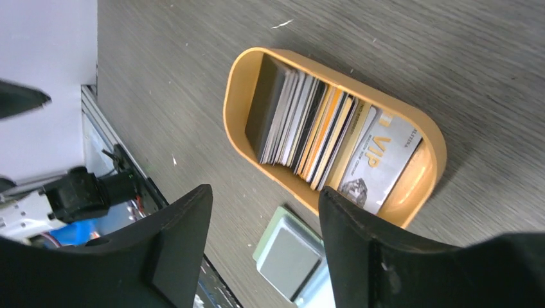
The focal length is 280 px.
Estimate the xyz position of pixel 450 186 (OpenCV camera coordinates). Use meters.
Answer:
(0.128, 0.020, 0.195)

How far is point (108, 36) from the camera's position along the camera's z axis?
51.5 centimetres

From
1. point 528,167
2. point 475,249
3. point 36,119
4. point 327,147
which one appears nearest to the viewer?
point 475,249

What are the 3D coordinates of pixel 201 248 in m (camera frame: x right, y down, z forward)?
(-0.030, 0.040, 0.122)

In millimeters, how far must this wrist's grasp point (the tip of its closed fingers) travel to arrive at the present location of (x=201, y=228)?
40

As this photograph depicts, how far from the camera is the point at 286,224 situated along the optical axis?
29.6 cm

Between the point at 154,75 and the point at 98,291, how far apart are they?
0.437 meters

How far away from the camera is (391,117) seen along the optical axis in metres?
0.198

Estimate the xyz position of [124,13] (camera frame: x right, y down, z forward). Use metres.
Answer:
(-0.240, -0.239, 0.456)

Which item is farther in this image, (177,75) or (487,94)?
(177,75)

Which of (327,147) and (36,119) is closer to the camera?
(327,147)

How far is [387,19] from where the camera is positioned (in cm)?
19.6

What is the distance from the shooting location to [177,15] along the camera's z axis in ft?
1.184

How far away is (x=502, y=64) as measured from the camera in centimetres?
16.1

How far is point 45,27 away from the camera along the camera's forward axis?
55.6cm

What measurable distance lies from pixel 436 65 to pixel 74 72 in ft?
2.485

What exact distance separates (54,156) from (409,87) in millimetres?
892

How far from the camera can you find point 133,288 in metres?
0.063

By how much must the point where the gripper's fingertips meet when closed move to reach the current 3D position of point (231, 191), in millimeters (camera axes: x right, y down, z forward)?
(-47, 27, 222)

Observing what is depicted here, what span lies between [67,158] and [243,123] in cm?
75.1

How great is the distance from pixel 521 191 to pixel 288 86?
6.57 inches

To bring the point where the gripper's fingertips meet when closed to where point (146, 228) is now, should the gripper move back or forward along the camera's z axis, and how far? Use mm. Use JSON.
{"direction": "back", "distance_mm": 63}

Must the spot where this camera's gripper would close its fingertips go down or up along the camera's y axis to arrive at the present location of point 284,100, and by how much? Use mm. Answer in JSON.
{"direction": "up", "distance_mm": 64}

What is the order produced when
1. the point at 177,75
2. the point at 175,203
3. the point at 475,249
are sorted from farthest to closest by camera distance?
the point at 177,75 > the point at 175,203 > the point at 475,249

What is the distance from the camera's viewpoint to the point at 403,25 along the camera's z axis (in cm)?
19.0

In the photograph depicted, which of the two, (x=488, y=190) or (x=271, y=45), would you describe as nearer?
(x=488, y=190)

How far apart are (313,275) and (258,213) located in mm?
98
